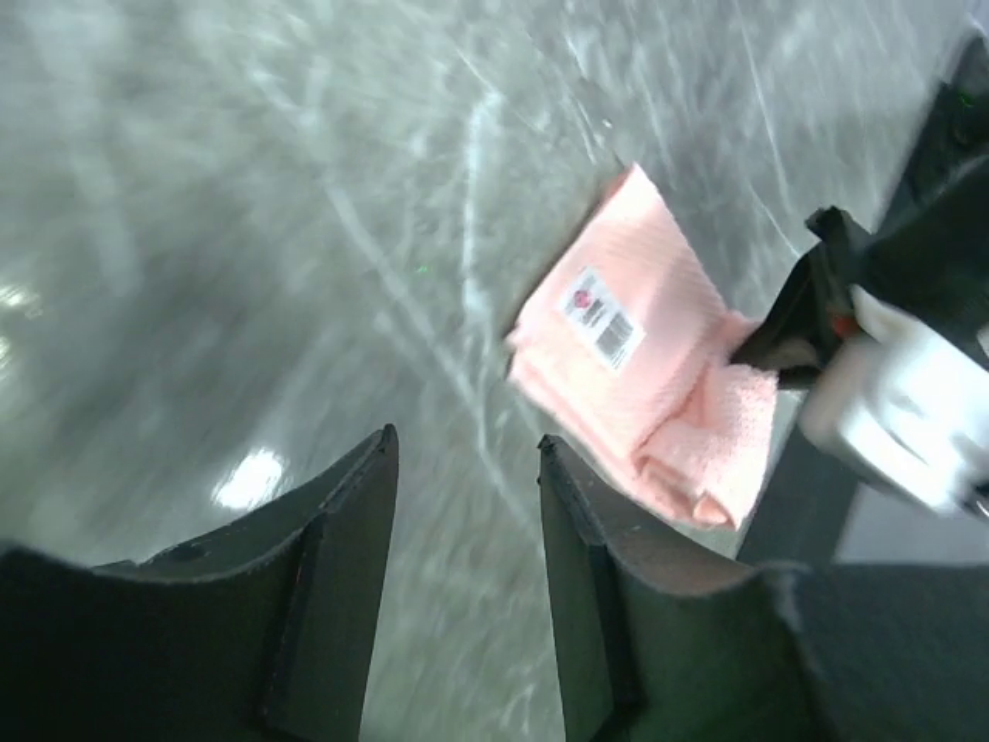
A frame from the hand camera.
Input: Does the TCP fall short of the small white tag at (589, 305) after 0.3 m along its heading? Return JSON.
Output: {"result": false}
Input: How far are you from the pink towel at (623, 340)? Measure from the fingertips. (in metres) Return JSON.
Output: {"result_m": 0.191}
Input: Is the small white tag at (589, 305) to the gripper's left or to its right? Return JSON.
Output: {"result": "right"}
